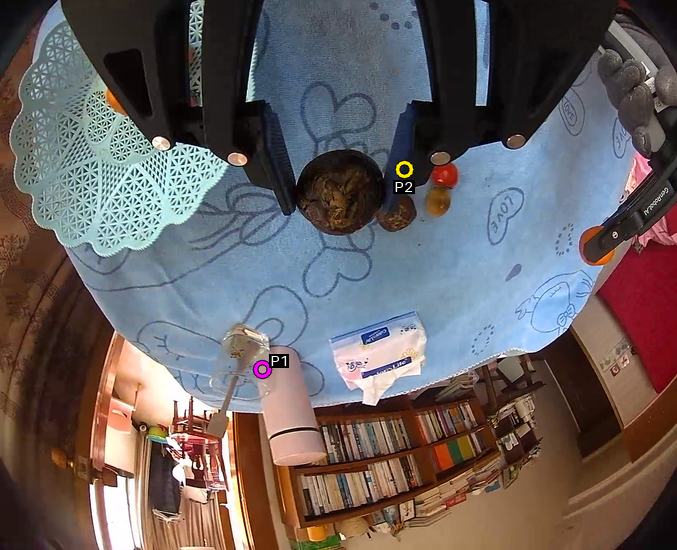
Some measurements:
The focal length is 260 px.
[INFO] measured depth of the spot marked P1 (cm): 28.6
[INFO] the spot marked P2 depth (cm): 8.3
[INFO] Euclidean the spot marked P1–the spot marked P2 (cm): 27.8
